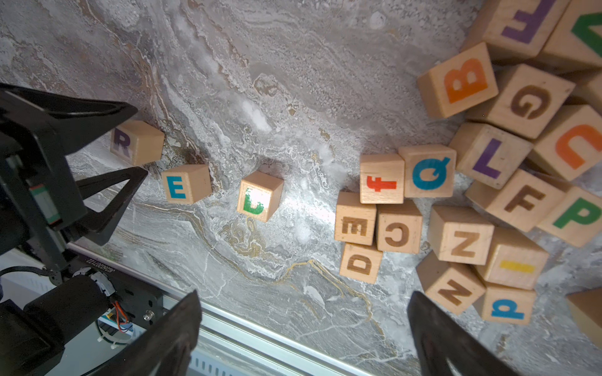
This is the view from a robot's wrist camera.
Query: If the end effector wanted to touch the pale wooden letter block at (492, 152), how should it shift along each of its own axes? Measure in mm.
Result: Estimate: 116 mm right, 47 mm up and 62 mm forward.
